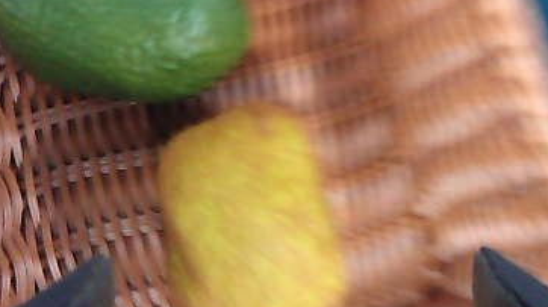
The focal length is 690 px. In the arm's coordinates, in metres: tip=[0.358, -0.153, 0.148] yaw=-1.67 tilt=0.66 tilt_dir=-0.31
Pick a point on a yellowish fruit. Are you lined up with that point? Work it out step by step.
Yellowish fruit: at (250, 227)
Spot straight below the gripper: (263, 284)
Offset right in the image ≈ -0.003 m
Offset up in the image ≈ 0.015 m
Image right, in the arm's axes = (cos(yaw), sin(yaw)) = (cos(-1.67), sin(-1.67)) = (-0.099, -0.995)
Image up, in the arm's axes = (-sin(yaw), cos(yaw)) = (0.995, -0.099)
Move = offset right × image right + offset up × image up = -0.003 × (-0.099, -0.995) + 0.015 × (0.995, -0.099) = (0.015, 0.002) m
New position = tip + move = (0.358, -0.153) + (0.015, 0.002) = (0.373, -0.151) m
Length of the move = √(0.015² + 0.002²) = 0.015 m
Lined up (within 0.02 m)? 0.015 < 0.02, so yes
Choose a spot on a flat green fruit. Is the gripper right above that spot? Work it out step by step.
Flat green fruit: at (105, 0)
Spot straight below the gripper: (263, 284)
Offset right in the image ≈ -0.045 m
Offset up in the image ≈ 0.076 m
Image right, in the arm's axes = (cos(yaw), sin(yaw)) = (cos(-1.67), sin(-1.67)) = (-0.099, -0.995)
Image up, in the arm's axes = (-sin(yaw), cos(yaw)) = (0.995, -0.099)
Move = offset right × image right + offset up × image up = -0.045 × (-0.099, -0.995) + 0.076 × (0.995, -0.099) = (0.080, 0.037) m
New position = tip + move = (0.358, -0.153) + (0.080, 0.037) = (0.438, -0.116) m
Length of the move = √(0.080² + 0.037²) = 0.088 m
Lined up (within 0.02 m)? 0.088 ≥ 0.02, so no
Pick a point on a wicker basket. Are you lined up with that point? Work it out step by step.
Wicker basket: at (407, 91)
Spot straight below the gripper: (263, 284)
Offset right in the image ≈ 0.054 m
Offset up in the image ≈ 0.067 m
Image right, in the arm's axes = (cos(yaw), sin(yaw)) = (cos(-1.67), sin(-1.67)) = (-0.099, -0.995)
Image up, in the arm's axes = (-sin(yaw), cos(yaw)) = (0.995, -0.099)
Move = offset right × image right + offset up × image up = 0.054 × (-0.099, -0.995) + 0.067 × (0.995, -0.099) = (0.061, -0.060) m
New position = tip + move = (0.358, -0.153) + (0.061, -0.060) = (0.419, -0.213) m
Length of the move = √(0.061² + (-0.060)²) = 0.086 m
Lined up (within 0.02 m)? 0.086 ≥ 0.02, so no
